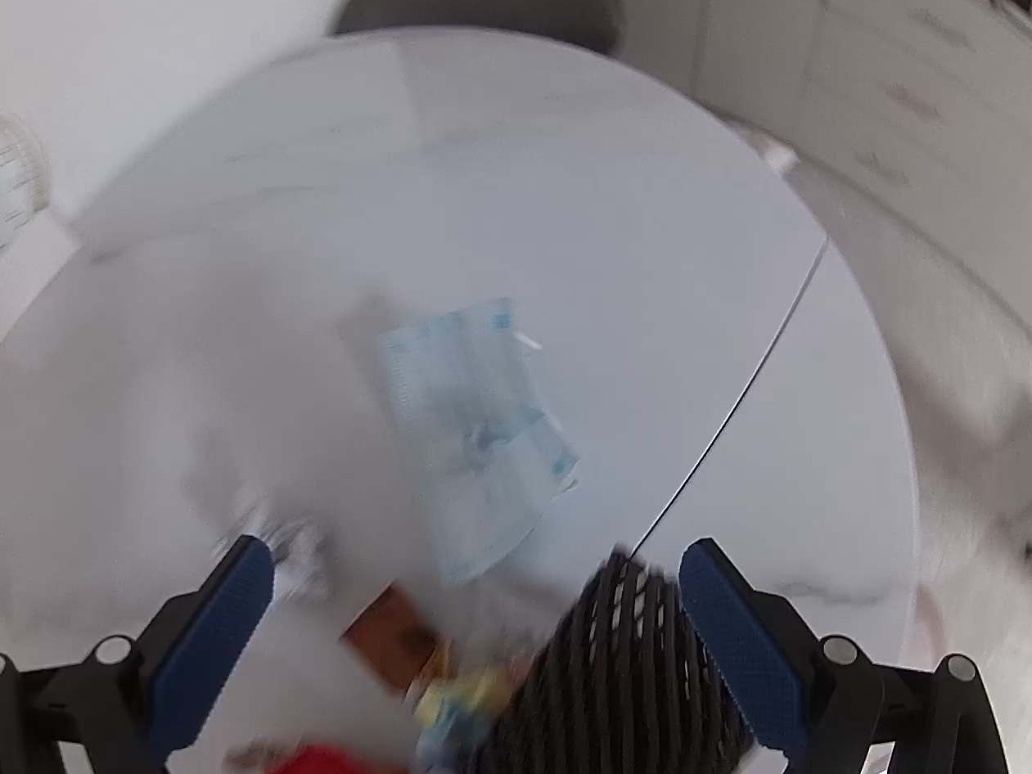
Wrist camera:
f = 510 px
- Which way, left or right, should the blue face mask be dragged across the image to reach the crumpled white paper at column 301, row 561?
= left
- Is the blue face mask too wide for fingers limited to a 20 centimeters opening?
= no
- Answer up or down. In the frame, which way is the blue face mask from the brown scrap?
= up
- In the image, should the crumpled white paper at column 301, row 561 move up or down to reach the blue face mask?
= up
